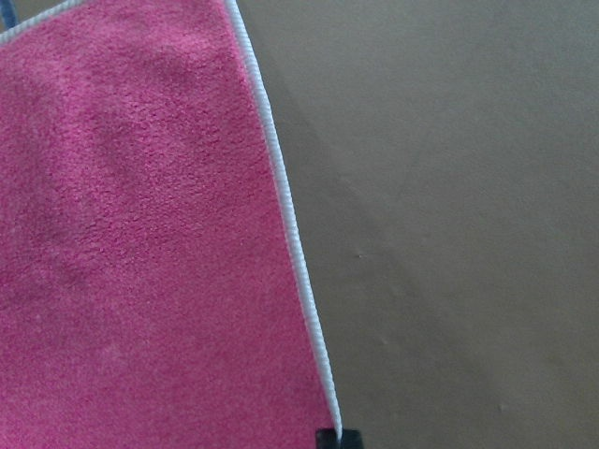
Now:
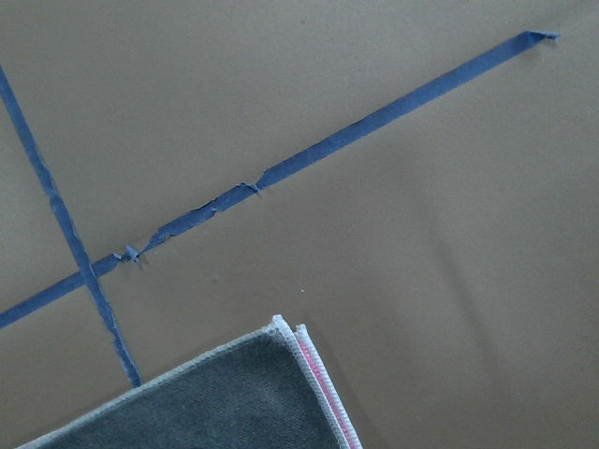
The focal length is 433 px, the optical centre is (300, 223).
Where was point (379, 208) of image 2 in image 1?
out of view
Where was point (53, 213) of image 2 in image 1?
out of view
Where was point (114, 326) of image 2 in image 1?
out of view
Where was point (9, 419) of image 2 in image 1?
out of view
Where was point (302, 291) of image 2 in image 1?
out of view
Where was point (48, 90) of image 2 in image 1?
out of view
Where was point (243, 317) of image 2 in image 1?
out of view
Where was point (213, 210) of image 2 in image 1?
out of view
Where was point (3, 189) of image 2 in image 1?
out of view
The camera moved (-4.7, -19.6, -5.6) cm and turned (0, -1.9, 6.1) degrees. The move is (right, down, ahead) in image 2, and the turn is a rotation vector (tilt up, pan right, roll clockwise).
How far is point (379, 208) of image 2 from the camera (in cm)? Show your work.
Same point in image 1: out of view, so can't triangulate
Estimated depth ~ 26.1 cm
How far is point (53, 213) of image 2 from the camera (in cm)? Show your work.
Same point in image 1: out of view, so can't triangulate
Estimated depth ~ 30.3 cm
